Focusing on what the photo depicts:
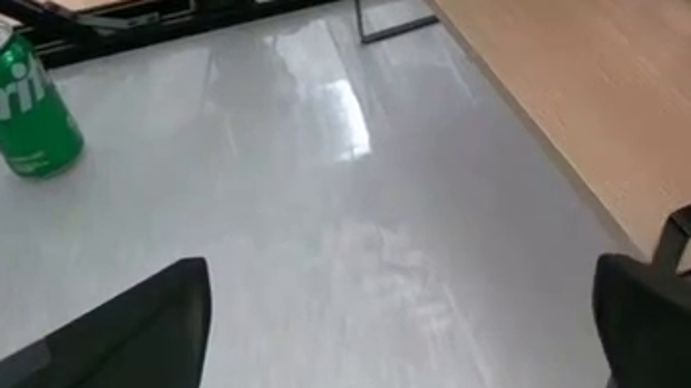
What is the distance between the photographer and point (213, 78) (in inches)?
24.30

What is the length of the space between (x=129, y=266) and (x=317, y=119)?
0.653 feet

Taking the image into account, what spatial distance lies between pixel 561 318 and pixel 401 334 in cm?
10.1

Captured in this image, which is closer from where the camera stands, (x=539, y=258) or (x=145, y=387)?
(x=145, y=387)

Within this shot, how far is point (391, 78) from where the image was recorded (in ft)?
1.909

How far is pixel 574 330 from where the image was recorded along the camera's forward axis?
39.1 cm

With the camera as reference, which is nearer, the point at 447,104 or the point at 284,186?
the point at 284,186

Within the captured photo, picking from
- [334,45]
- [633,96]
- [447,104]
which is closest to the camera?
[633,96]

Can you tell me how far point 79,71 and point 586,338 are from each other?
0.549 metres

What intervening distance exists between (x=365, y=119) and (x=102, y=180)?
0.231 m

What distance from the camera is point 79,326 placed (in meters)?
0.078

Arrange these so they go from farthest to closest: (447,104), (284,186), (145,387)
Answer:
(447,104) → (284,186) → (145,387)

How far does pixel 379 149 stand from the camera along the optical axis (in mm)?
519

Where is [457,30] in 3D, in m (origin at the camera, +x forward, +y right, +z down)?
(0.365, 0.065, -0.095)

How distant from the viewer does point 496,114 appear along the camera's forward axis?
531mm

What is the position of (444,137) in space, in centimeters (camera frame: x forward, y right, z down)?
(52.1, 8.1, -4.7)

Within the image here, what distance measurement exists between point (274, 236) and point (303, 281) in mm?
49

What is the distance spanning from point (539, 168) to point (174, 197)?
0.948 ft

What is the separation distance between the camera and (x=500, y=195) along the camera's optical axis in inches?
18.53

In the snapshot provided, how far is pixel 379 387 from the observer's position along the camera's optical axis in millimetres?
382

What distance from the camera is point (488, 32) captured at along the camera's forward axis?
35.9 cm

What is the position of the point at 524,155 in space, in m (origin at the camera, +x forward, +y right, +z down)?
(0.495, 0.140, -0.031)

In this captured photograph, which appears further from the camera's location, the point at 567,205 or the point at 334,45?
the point at 334,45
